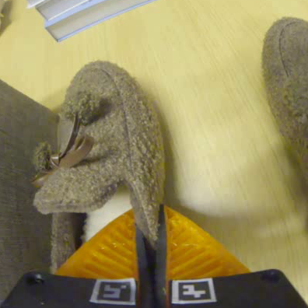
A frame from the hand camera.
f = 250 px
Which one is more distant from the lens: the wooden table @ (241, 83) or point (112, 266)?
It's the wooden table @ (241, 83).
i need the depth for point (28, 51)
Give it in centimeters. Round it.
Maybe 33 centimeters.
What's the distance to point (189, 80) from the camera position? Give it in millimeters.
Approximately 245 millimeters.
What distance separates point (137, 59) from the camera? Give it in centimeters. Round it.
Roughly 27 centimeters.
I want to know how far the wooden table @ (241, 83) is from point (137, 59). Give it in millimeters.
Roughly 121 millimeters.
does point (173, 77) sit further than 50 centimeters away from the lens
no
